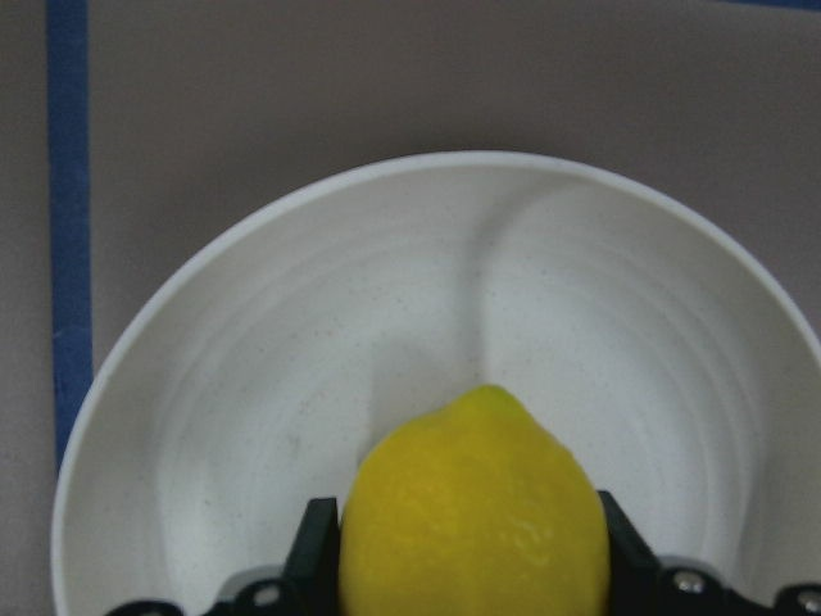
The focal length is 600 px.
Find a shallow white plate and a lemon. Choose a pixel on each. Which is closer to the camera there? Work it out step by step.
Shallow white plate: at (403, 282), depth ~ 15.5 cm
Lemon: at (475, 516), depth ~ 11.3 cm
Compare the depths: 11.3 < 15.5
Closer to the camera: lemon
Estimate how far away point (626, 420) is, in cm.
16.6
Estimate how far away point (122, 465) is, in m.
0.145
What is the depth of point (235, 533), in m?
0.162
